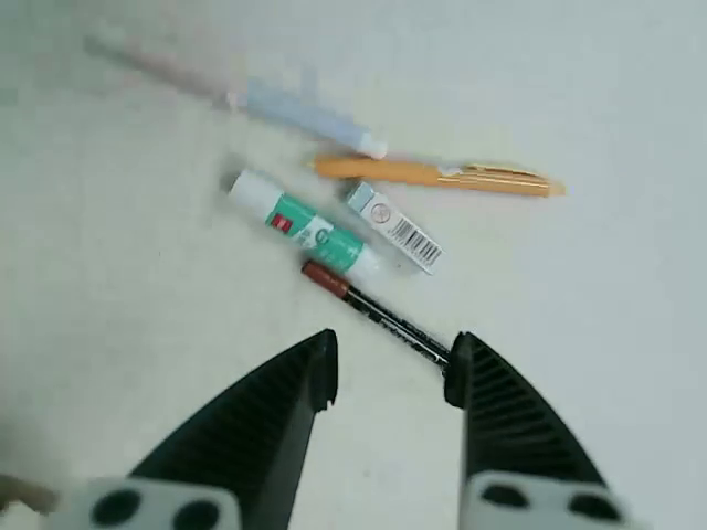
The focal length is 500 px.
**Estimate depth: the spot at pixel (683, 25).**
28.1 cm.

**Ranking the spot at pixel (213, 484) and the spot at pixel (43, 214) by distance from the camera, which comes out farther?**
The spot at pixel (43, 214).

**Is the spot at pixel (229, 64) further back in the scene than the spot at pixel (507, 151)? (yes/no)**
No.

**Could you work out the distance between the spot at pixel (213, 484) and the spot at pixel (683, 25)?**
33.3 cm.

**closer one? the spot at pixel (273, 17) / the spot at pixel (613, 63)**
The spot at pixel (273, 17).

